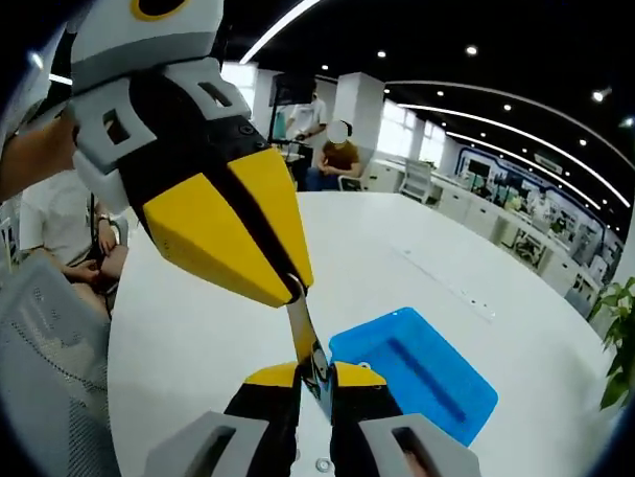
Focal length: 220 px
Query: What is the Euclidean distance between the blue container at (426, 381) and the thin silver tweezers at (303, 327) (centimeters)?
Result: 22.4 centimeters
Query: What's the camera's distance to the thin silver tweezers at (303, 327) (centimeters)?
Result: 7.6 centimeters
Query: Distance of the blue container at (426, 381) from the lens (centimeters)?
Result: 19.6 centimeters
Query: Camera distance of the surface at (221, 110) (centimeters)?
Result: 7.4 centimeters
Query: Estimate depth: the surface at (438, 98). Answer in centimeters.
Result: 326.4 centimeters
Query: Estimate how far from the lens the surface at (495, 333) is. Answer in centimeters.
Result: 27.2 centimeters
